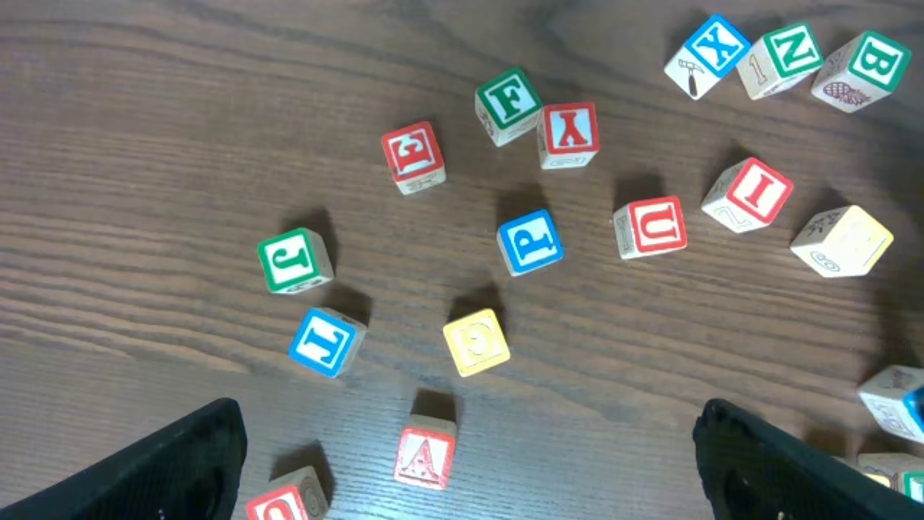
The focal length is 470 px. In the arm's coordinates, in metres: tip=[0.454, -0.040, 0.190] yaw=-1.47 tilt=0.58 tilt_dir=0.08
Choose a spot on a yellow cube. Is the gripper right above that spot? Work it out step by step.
Yellow cube: pixel (472, 332)
Spot straight below the gripper: (458, 357)
Offset right in the image ≈ 0.007 m
Offset up in the image ≈ 0.013 m
Image right, in the arm's axes = (cos(yaw), sin(yaw)) = (cos(-1.47), sin(-1.47)) = (0.101, -0.995)
Image up, in the arm's axes = (-sin(yaw), cos(yaw)) = (0.995, 0.101)
Move = offset right × image right + offset up × image up = 0.007 × (0.101, -0.995) + 0.013 × (0.995, 0.101) = (0.014, -0.006) m
Goal = tip + move = (0.454, -0.040) + (0.014, -0.006) = (0.468, -0.046) m
Distance to move = √(0.014² + (-0.006)²) = 0.015 m
Lined up (within 0.02 m)? 0.015 < 0.02, so yes
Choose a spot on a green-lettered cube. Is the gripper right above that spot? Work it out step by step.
Green-lettered cube: pixel (293, 252)
Spot straight below the gripper: (458, 357)
Offset right in the image ≈ -0.095 m
Offset up in the image ≈ 0.058 m
Image right, in the arm's axes = (cos(yaw), sin(yaw)) = (cos(-1.47), sin(-1.47)) = (0.101, -0.995)
Image up, in the arm's axes = (-sin(yaw), cos(yaw)) = (0.995, 0.101)
Move = offset right × image right + offset up × image up = -0.095 × (0.101, -0.995) + 0.058 × (0.995, 0.101) = (0.048, 0.100) m
Goal = tip + move = (0.454, -0.040) + (0.048, 0.100) = (0.502, 0.060) m
Distance to move = √(0.048² + 0.100²) = 0.111 m
Lined up (within 0.02 m)? 0.111 ≥ 0.02, so no
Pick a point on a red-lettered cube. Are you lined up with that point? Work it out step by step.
Red-lettered cube: pixel (409, 143)
Spot straight below the gripper: (458, 357)
Offset right in the image ≈ -0.030 m
Offset up in the image ≈ 0.122 m
Image right, in the arm's axes = (cos(yaw), sin(yaw)) = (cos(-1.47), sin(-1.47)) = (0.101, -0.995)
Image up, in the arm's axes = (-sin(yaw), cos(yaw)) = (0.995, 0.101)
Move = offset right × image right + offset up × image up = -0.030 × (0.101, -0.995) + 0.122 × (0.995, 0.101) = (0.118, 0.042) m
Goal = tip + move = (0.454, -0.040) + (0.118, 0.042) = (0.572, 0.002) m
Distance to move = √(0.118² + 0.042²) = 0.125 m
Lined up (within 0.02 m)? 0.125 ≥ 0.02, so no
